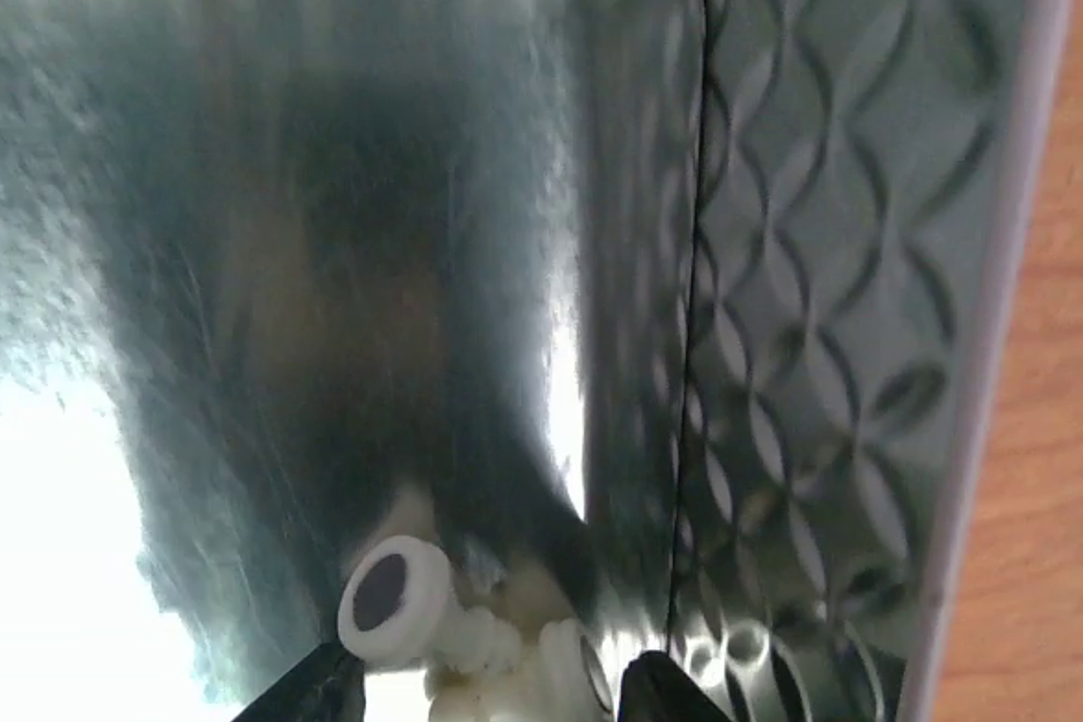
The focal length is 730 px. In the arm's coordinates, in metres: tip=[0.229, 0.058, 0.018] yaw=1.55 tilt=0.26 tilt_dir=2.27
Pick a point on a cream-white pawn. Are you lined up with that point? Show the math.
Cream-white pawn: at (555, 689)
Spot straight below the gripper: (496, 660)
Gap right in the image ≈ 0.008 m
Gap up in the image ≈ -0.004 m
Image right, in the arm's axes = (cos(yaw), sin(yaw)) = (cos(1.55), sin(1.55)) = (0.021, 1.000)
Image up, in the arm's axes = (-sin(yaw), cos(yaw)) = (-1.000, 0.021)
Move = gap right × image right + gap up × image up = 0.008 × (0.021, 1.000) + (-0.004) × (-1.000, 0.021) = (0.004, 0.008) m
Goal = tip + move = (0.229, 0.058) + (0.004, 0.008) = (0.233, 0.066) m
Distance to move = √(0.004² + 0.008²) = 0.009 m
Lined up (within 0.02 m)? 0.009 < 0.02, so yes
